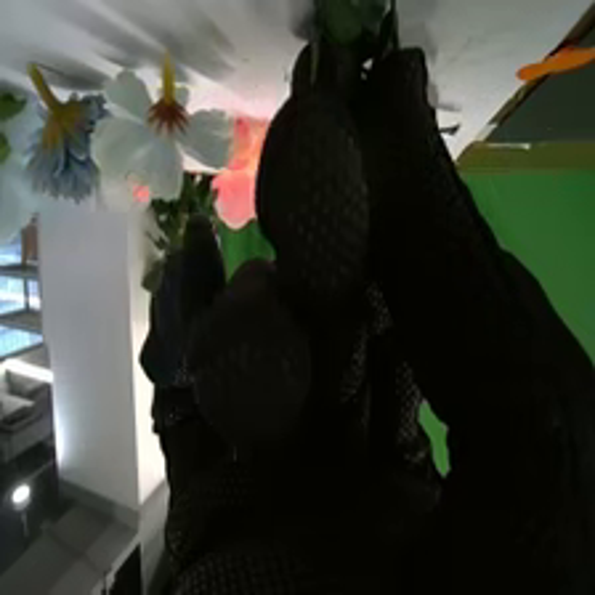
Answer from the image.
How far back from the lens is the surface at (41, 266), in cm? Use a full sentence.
Looking through the camera, the surface at (41, 266) is about 278.1 cm away.
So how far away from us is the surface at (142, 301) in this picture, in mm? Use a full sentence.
In camera coordinates, the surface at (142, 301) has a depth of 2713 mm.
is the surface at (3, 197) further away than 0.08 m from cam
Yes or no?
Yes.
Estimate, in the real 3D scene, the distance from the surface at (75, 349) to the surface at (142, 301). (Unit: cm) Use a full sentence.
A string stretched from the surface at (75, 349) to the surface at (142, 301) would measure 71.5 cm.
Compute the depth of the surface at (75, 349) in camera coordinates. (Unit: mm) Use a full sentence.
The surface at (75, 349) sits 2782 mm from the camera.
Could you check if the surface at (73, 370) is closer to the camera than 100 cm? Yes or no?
No.
